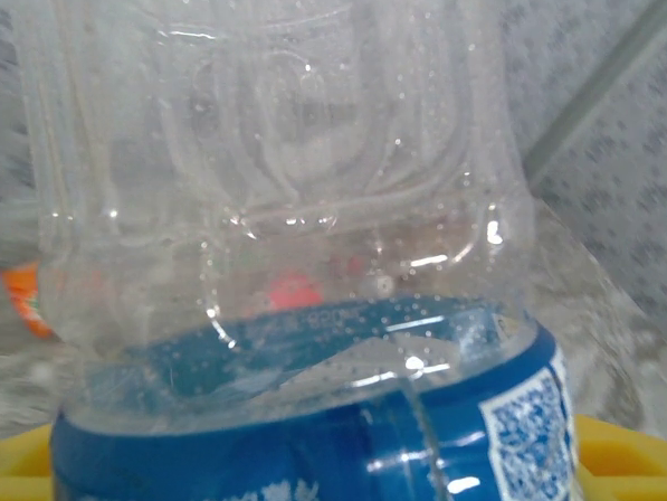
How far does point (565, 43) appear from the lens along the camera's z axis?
0.614 m

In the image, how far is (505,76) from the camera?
0.616 metres

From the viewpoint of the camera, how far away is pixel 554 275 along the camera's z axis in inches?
24.71

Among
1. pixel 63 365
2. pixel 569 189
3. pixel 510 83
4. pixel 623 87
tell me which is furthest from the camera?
pixel 569 189

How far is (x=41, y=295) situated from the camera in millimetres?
324

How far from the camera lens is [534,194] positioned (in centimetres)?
83.3

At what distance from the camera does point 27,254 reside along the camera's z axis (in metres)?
0.398

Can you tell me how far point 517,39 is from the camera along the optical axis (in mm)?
568

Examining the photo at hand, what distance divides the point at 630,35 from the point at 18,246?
0.830 meters

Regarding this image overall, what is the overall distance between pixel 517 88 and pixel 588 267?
290 mm

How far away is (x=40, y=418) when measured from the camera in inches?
12.64

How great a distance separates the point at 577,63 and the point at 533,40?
0.432 ft

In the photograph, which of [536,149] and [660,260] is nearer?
[660,260]

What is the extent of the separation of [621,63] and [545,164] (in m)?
0.197

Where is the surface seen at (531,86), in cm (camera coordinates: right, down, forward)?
(29.8, -24.7, 66.0)

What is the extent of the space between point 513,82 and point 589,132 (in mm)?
205

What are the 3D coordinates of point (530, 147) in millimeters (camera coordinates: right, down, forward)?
(358, -188, 799)

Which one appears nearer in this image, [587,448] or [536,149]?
[587,448]

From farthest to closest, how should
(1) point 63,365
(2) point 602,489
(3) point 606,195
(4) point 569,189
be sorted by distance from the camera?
(4) point 569,189, (3) point 606,195, (1) point 63,365, (2) point 602,489

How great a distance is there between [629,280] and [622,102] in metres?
0.283

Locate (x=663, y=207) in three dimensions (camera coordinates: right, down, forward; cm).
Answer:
(49.7, -6.5, 65.9)

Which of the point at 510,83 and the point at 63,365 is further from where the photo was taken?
the point at 510,83

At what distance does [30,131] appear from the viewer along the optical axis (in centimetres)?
38.0
